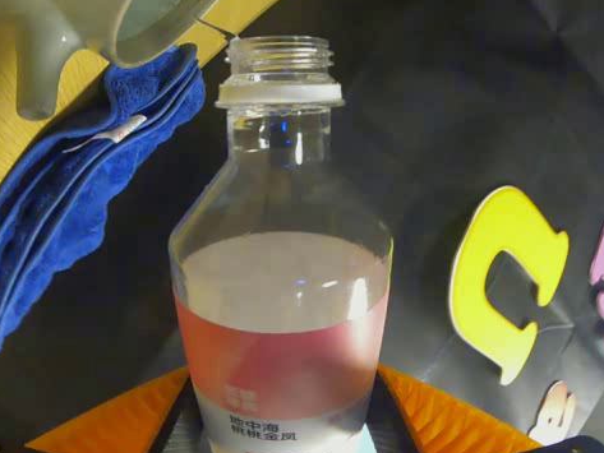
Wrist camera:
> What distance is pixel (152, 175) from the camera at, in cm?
46.3 cm
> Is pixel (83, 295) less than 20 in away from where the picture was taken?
Yes
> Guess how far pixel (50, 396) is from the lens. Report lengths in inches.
14.7 in
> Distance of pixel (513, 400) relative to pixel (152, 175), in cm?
86.4 cm
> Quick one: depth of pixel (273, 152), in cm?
9.7 cm
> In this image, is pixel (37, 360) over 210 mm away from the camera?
Yes
